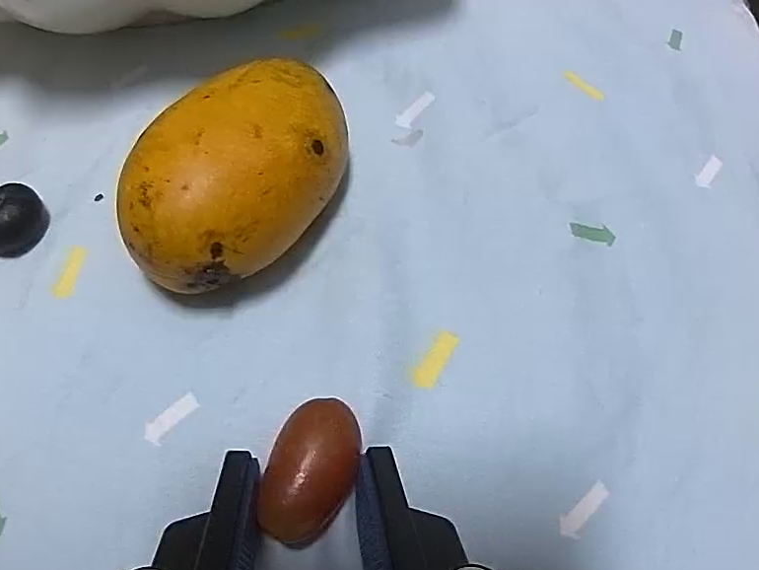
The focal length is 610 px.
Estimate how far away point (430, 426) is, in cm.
13.0
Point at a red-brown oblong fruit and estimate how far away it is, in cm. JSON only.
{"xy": [309, 466], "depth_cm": 11.4}
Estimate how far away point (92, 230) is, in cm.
16.1
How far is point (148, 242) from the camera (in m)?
0.13
